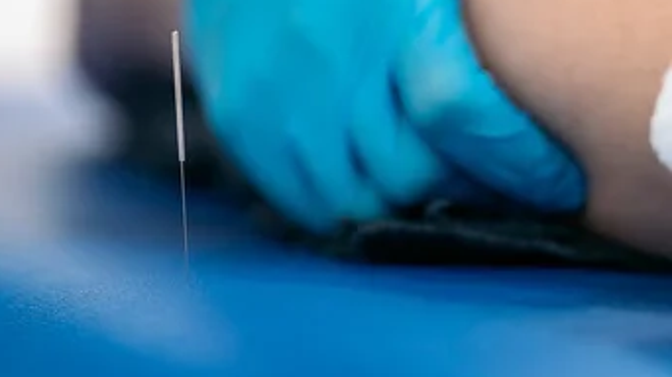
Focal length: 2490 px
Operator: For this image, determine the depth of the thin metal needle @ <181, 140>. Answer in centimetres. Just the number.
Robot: 61.3
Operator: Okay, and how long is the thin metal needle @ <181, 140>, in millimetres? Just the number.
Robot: 60
